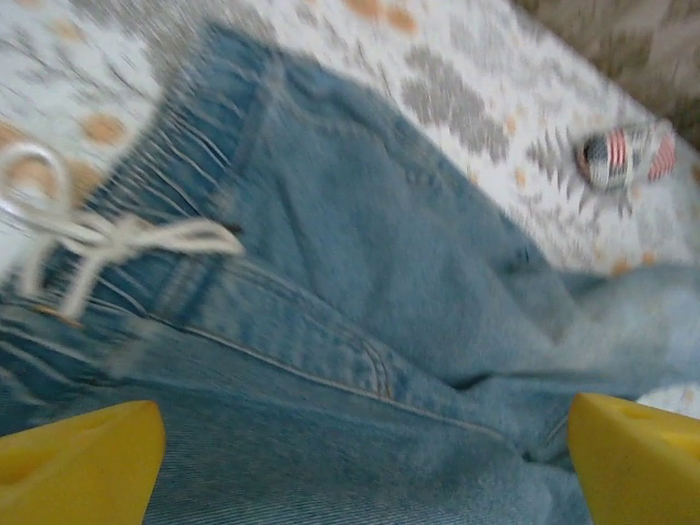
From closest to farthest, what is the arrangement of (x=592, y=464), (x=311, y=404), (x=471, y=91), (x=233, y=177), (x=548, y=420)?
(x=592, y=464)
(x=311, y=404)
(x=233, y=177)
(x=548, y=420)
(x=471, y=91)

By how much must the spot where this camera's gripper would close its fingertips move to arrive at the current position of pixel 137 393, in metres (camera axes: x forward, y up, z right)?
(0.086, -0.021, -0.094)

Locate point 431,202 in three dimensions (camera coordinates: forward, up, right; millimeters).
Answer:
(326, 46, 59)

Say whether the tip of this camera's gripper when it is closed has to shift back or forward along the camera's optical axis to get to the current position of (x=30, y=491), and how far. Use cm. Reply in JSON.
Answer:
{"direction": "back", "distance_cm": 3.4}

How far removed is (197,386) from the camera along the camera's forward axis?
0.193m

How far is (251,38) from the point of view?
0.279 meters

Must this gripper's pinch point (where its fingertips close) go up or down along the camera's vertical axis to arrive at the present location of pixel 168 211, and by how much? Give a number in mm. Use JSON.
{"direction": "up", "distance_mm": 62}

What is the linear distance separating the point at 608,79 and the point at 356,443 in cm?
56.9

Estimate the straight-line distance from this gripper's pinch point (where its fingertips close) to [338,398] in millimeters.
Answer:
134

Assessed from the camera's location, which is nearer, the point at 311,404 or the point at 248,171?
the point at 311,404

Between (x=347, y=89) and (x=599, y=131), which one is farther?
(x=599, y=131)

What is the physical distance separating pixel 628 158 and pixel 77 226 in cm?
48.1

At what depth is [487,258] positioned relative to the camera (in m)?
0.321

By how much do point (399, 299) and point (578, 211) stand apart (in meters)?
0.252

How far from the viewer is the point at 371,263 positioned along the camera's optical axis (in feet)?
0.898

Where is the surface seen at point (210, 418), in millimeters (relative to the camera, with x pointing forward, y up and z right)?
(186, -68, -63)

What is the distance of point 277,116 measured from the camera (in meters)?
0.271

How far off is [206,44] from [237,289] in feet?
0.518

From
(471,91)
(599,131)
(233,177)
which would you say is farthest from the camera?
(599,131)

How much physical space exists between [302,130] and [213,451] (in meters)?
0.195

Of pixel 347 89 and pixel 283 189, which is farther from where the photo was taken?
pixel 347 89

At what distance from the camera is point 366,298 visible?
0.265 metres

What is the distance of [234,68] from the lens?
0.857 feet

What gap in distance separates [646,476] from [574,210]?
396mm

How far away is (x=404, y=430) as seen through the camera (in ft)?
0.746

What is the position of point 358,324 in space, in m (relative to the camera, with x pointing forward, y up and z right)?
(0.256, -0.037, 0.003)

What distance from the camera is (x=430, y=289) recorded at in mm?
278
